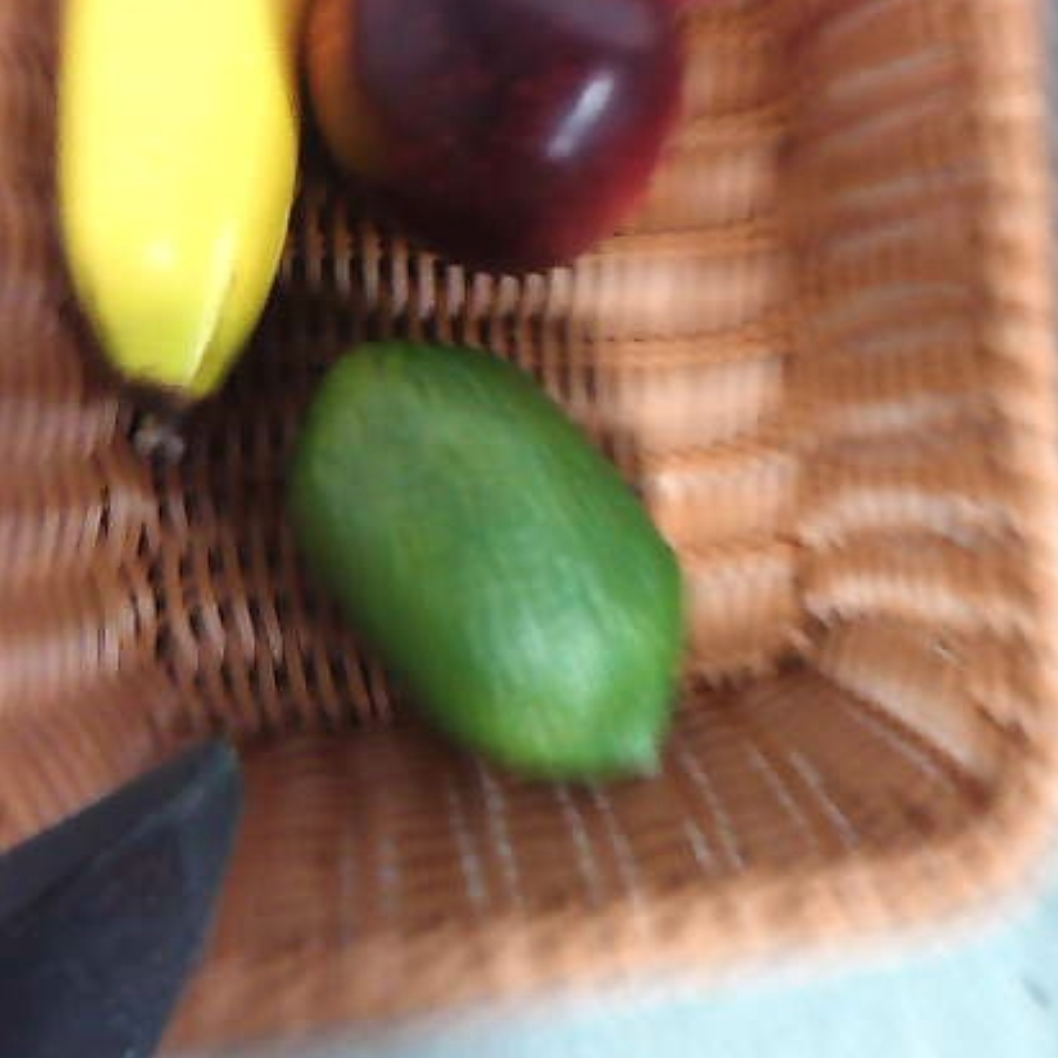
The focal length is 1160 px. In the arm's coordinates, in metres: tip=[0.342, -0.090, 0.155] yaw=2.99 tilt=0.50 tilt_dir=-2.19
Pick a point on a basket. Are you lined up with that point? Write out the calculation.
Basket: pixel (861, 514)
Going straight down, the gripper lands at: (573, 699)
Gap right in the image ≈ 0.064 m
Gap up in the image ≈ 0.033 m
Image right, in the arm's axes = (cos(yaw), sin(yaw)) = (cos(2.99), sin(2.99)) = (-0.989, 0.151)
Image up, in the arm's axes = (-sin(yaw), cos(yaw)) = (-0.151, -0.989)
Move = gap right × image right + gap up × image up = 0.064 × (-0.989, 0.151) + 0.033 × (-0.151, -0.989) = (-0.068, -0.023) m
New position = tip + move = (0.342, -0.090) + (-0.068, -0.023) = (0.274, -0.113) m
Length of the move = √((-0.068)² + (-0.023)²) = 0.072 m
Lined up (within 0.02 m)? 0.072 ≥ 0.02, so no
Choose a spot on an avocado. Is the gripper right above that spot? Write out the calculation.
Avocado: pixel (489, 558)
Going straight down, the gripper lands at: (573, 699)
Gap right in the image ≈ -0.014 m
Gap up in the image ≈ 0.024 m
Image right, in the arm's axes = (cos(yaw), sin(yaw)) = (cos(2.99), sin(2.99)) = (-0.989, 0.151)
Image up, in the arm's axes = (-sin(yaw), cos(yaw)) = (-0.151, -0.989)
Move = gap right × image right + gap up × image up = -0.014 × (-0.989, 0.151) + 0.024 × (-0.151, -0.989) = (0.010, -0.026) m
New position = tip + move = (0.342, -0.090) + (0.010, -0.026) = (0.352, -0.116) m
Length of the move = √(0.010² + (-0.026)²) = 0.028 m
Lined up (within 0.02 m)? 0.028 ≥ 0.02, so no
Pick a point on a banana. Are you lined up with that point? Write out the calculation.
Banana: pixel (181, 101)
Going straight down, the gripper lands at: (573, 699)
Gap right in the image ≈ -0.064 m
Gap up in the image ≈ 0.100 m
Image right, in the arm's axes = (cos(yaw), sin(yaw)) = (cos(2.99), sin(2.99)) = (-0.989, 0.151)
Image up, in the arm's axes = (-sin(yaw), cos(yaw)) = (-0.151, -0.989)
Move = gap right × image right + gap up × image up = -0.064 × (-0.989, 0.151) + 0.100 × (-0.151, -0.989) = (0.048, -0.109) m
New position = tip + move = (0.342, -0.090) + (0.048, -0.109) = (0.390, -0.199) m
Length of the move = √(0.048² + (-0.109)²) = 0.119 m
Lined up (within 0.02 m)? 0.119 ≥ 0.02, so no
